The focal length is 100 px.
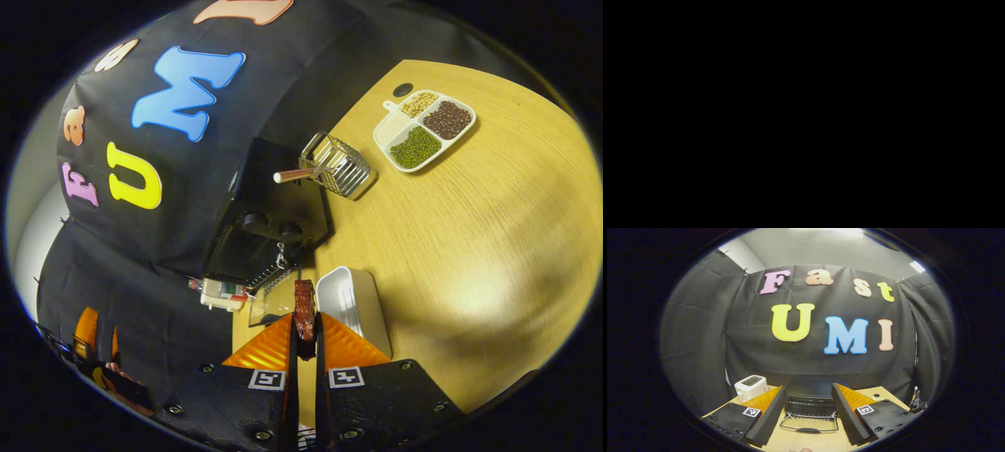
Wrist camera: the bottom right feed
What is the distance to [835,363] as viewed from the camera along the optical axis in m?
0.721

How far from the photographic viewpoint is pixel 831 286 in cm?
72.1

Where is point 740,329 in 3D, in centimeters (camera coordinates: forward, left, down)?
(75.6, 59.6, -12.9)

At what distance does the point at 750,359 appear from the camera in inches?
29.92

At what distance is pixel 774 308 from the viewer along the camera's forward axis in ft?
2.473

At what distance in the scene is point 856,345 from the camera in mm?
710

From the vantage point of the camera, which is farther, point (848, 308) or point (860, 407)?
point (848, 308)

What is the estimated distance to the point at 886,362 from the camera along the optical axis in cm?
68.2

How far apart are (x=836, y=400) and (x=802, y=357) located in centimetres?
63.9

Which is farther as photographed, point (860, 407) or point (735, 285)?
point (735, 285)

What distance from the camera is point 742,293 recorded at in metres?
0.774

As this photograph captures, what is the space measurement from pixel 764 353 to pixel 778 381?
0.295m

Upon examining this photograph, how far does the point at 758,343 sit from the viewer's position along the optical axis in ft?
2.463

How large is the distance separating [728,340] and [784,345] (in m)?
0.592

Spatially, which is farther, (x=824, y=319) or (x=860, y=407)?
(x=824, y=319)

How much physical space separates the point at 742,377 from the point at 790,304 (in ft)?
2.914

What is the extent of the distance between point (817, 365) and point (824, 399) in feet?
1.244

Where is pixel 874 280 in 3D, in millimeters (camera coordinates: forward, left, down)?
(677, -748, -766)

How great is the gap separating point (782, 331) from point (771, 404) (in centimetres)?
69.1

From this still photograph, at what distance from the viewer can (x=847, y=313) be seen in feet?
2.367

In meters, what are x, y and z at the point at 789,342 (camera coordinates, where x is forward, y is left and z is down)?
(0.741, 0.124, 0.002)
